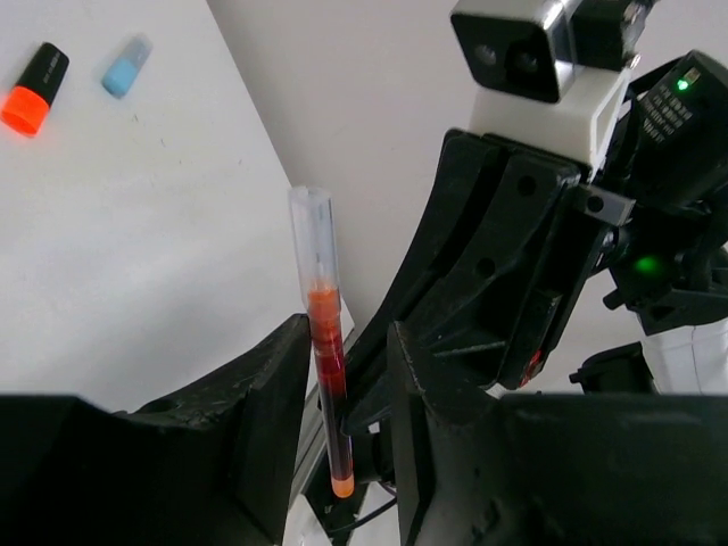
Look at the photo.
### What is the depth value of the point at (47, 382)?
roughly 32 centimeters

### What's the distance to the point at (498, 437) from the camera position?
roughly 4 centimeters

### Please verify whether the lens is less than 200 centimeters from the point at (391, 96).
yep

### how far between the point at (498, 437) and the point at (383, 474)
roughly 61 centimeters

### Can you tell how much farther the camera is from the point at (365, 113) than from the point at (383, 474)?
roughly 17 centimeters

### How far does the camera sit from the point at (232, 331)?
roughly 52 centimeters

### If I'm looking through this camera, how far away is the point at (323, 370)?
roughly 15 centimeters

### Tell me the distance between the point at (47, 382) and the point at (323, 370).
roughly 28 centimeters

